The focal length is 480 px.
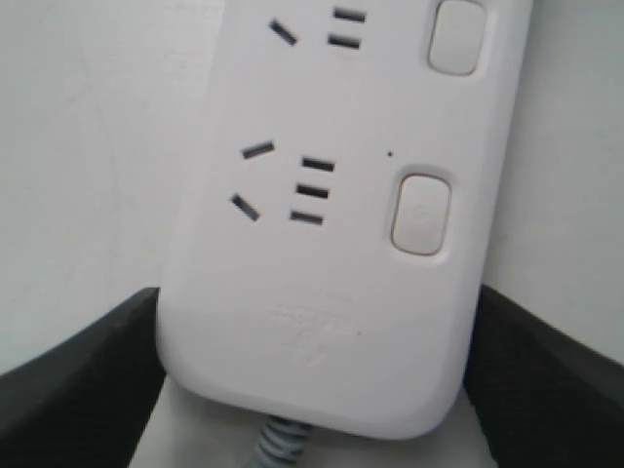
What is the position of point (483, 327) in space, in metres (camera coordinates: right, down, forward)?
(0.038, 0.025, 0.106)

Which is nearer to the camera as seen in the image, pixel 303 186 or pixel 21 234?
pixel 303 186

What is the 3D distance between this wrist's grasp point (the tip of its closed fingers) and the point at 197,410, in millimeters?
43

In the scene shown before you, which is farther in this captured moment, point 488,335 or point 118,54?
point 118,54

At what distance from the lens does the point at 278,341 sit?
109 mm

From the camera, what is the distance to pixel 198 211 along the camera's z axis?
0.117 metres

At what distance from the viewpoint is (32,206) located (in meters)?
0.141

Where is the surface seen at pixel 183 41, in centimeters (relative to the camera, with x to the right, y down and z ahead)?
(-3.7, -5.1, 14.3)

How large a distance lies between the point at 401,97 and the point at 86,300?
0.103 metres

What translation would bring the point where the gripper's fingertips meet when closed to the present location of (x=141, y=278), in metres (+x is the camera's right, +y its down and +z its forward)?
(-0.050, -0.013, 0.018)

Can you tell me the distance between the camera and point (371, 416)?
10.2cm

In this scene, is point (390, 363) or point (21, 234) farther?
point (21, 234)

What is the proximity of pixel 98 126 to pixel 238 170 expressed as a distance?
5.4 cm

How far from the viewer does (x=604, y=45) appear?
13.6 centimetres

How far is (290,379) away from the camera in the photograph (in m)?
0.103

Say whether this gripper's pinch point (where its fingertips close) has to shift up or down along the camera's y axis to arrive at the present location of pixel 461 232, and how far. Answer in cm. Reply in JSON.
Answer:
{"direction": "up", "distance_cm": 2.7}

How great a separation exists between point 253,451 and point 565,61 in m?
0.139

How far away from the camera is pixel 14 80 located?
0.145 meters

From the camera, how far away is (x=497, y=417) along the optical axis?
0.334 feet

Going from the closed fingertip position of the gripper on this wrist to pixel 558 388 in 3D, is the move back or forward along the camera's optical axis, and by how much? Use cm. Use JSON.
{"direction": "back", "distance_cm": 4.1}

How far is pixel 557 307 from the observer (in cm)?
13.1

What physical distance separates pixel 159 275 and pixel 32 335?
0.131ft

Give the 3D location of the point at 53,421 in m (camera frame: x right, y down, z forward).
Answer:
(-0.038, 0.031, 0.072)

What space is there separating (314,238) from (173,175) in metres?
0.052

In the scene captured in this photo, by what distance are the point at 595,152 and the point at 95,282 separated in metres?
0.145
